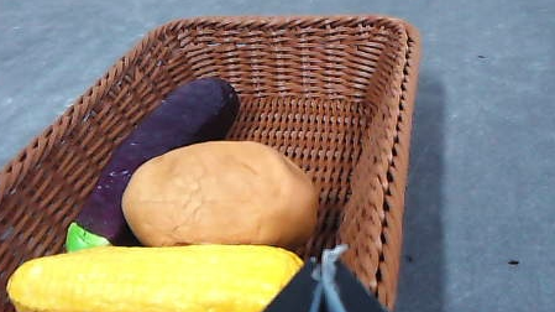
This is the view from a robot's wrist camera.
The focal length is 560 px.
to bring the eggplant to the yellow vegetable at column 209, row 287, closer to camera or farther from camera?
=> closer
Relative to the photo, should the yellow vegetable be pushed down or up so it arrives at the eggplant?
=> up
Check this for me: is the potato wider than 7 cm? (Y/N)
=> N.
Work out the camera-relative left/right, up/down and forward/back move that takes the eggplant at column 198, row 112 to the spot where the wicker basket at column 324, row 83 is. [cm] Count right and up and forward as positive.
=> 7.5, 2.8, 7.3
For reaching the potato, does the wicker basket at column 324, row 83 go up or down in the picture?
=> down
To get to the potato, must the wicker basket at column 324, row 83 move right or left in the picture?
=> left
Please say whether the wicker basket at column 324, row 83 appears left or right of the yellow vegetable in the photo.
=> right
